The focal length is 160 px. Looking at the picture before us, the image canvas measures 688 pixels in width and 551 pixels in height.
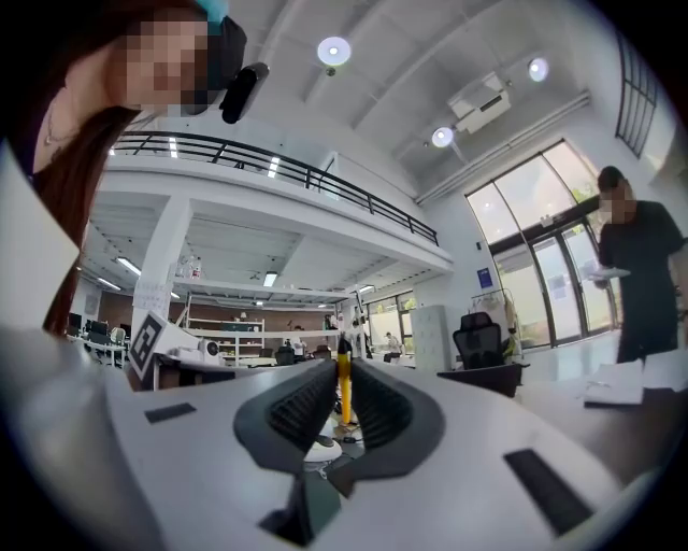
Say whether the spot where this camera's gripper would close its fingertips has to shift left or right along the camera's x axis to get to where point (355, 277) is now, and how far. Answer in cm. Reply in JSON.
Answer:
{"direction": "right", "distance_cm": 26.5}

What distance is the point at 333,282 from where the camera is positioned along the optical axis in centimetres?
458.4

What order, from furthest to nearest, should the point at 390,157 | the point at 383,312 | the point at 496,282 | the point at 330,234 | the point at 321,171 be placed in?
the point at 383,312
the point at 390,157
the point at 496,282
the point at 321,171
the point at 330,234

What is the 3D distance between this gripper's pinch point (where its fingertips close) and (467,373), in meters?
0.622

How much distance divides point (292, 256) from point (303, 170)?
1512mm

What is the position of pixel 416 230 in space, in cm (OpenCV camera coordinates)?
(177.3, -112.5, 378.7)

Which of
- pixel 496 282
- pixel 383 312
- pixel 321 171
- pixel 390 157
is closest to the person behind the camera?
pixel 321 171

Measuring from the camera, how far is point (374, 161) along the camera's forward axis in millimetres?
3711

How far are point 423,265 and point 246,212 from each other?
3214 mm

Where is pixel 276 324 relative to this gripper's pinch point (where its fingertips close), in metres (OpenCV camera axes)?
(-2.662, 1.836, 5.795)

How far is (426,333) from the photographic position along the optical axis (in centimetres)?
379.0

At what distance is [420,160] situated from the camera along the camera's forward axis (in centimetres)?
415.0

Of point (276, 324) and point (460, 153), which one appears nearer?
point (460, 153)

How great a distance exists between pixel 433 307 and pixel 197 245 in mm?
5187

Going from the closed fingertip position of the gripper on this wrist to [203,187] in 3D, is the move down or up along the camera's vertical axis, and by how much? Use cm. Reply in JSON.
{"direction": "up", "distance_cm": 93.6}

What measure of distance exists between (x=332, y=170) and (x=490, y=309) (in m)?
4.661

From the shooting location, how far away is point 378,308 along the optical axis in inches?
239.28

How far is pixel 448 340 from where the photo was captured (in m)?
3.541

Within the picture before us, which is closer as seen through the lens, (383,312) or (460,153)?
(460,153)

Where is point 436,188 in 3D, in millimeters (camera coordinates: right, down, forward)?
(2614, -2488, 3960)

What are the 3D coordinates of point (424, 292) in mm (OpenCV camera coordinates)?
(2283, 473, 4437)

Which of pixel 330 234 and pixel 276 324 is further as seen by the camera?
pixel 276 324

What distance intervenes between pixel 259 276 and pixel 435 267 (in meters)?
3.805

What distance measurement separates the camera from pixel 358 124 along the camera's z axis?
3.299 metres

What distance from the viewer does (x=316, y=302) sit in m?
2.370

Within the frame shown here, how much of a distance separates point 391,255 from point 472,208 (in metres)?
3.286

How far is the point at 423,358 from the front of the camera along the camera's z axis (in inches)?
145.99
